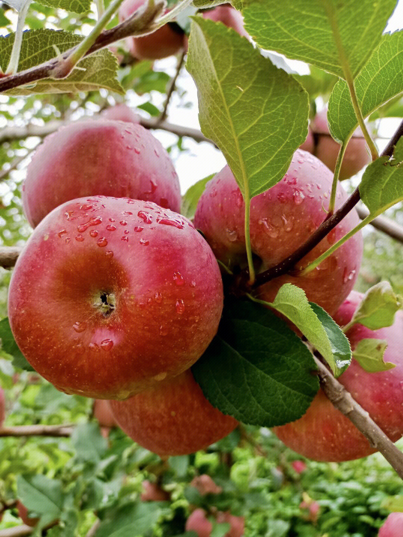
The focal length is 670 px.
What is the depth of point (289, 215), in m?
0.29
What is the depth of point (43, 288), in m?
0.25
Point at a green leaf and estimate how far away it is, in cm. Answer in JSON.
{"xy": [246, 105], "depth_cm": 23.5}
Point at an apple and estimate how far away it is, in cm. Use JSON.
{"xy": [113, 296], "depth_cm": 25.4}
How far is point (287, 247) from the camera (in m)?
0.29
